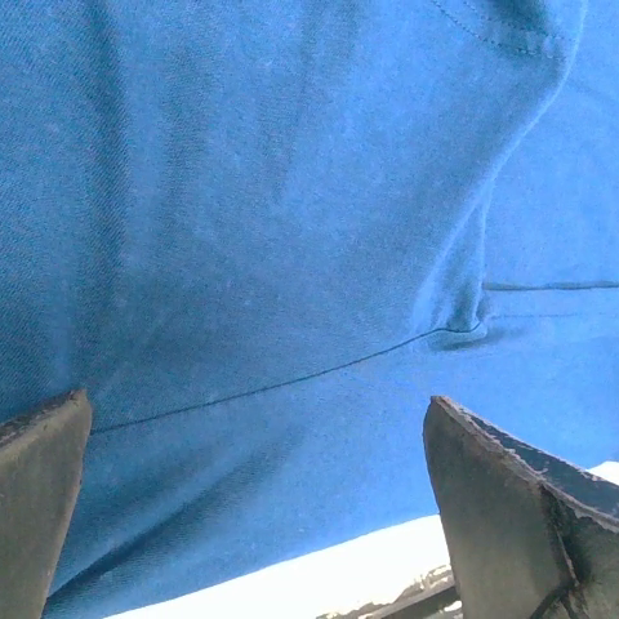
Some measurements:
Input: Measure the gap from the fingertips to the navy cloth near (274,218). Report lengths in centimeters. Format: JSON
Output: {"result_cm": 5.3}
